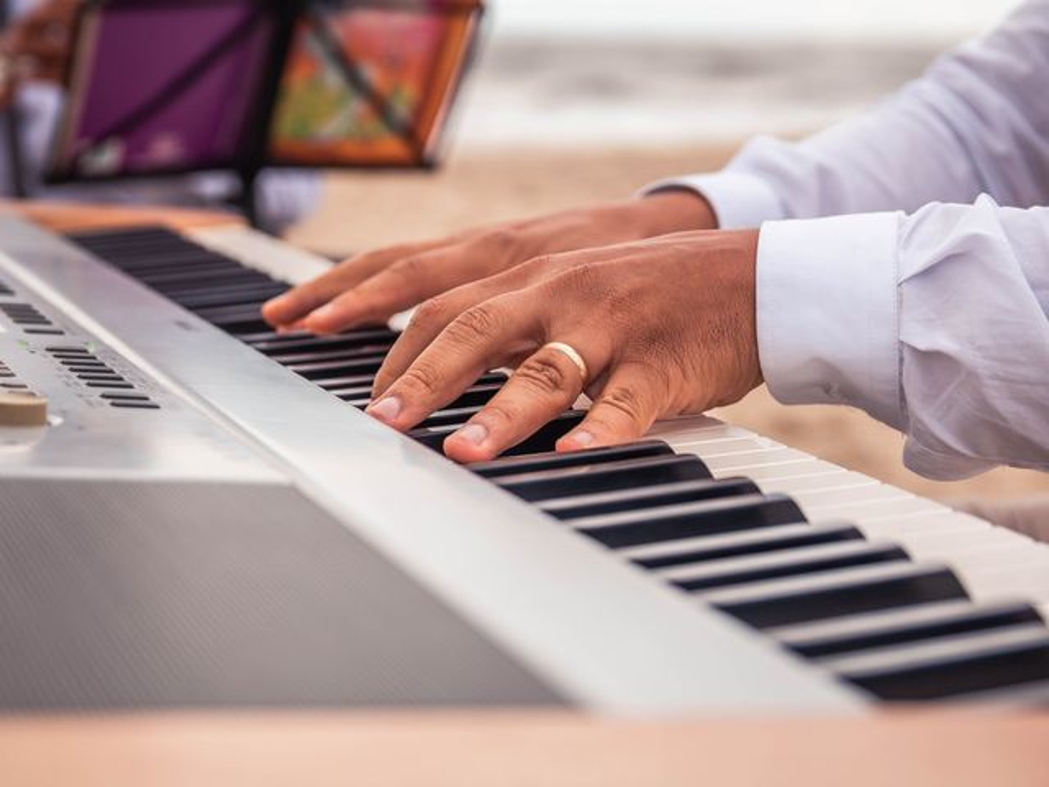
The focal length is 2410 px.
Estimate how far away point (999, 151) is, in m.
1.39
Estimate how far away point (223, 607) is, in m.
0.71
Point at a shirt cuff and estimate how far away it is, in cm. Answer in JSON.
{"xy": [831, 312], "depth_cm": 98.6}
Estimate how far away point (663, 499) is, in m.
0.85
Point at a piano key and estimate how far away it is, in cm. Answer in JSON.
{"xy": [900, 625], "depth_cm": 73.5}
